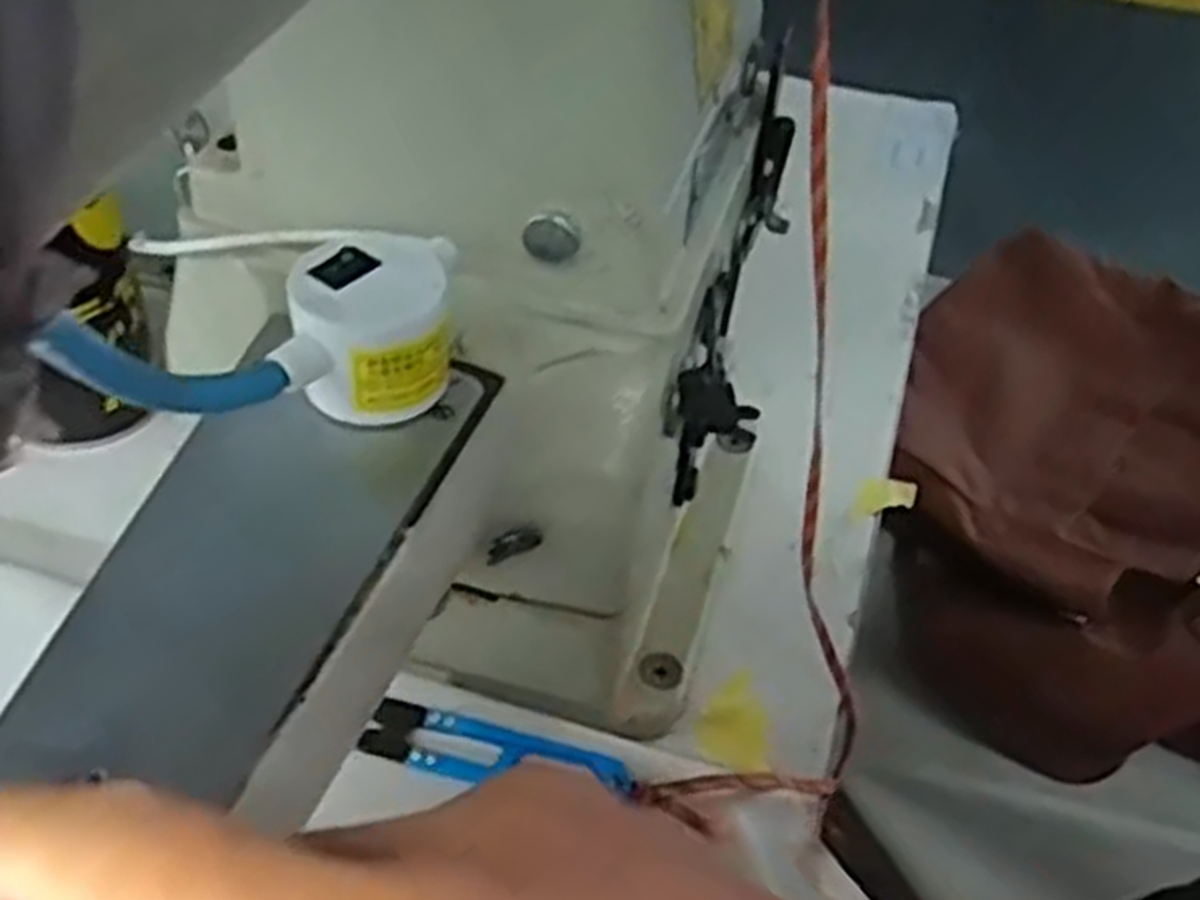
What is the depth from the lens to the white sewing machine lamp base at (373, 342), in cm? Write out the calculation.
Opposite edges: (365, 233), (365, 427)
Real span parallel to the image plane ≈ 4.7 cm
Apparent span = 427 − 233 = 194 px
Focal length ≈ 1230 px
Depth = focal length × real span ÷ apparent span = 1230 × 4.7 ÷ 194 = 29.8 cm
